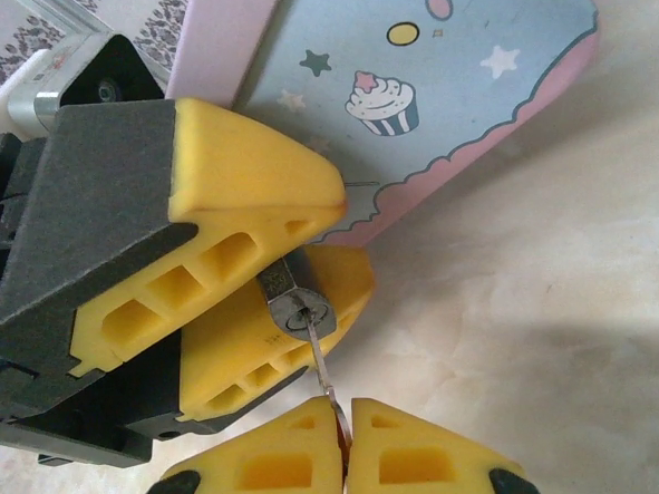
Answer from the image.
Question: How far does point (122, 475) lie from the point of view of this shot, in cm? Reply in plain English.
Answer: The camera is separated from point (122, 475) by 25.9 centimetres.

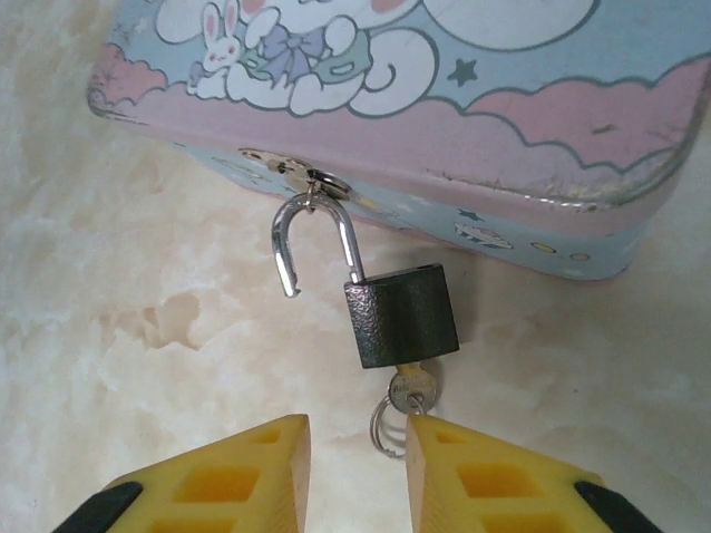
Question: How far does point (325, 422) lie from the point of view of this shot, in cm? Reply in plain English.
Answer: The camera is separated from point (325, 422) by 16.1 centimetres.

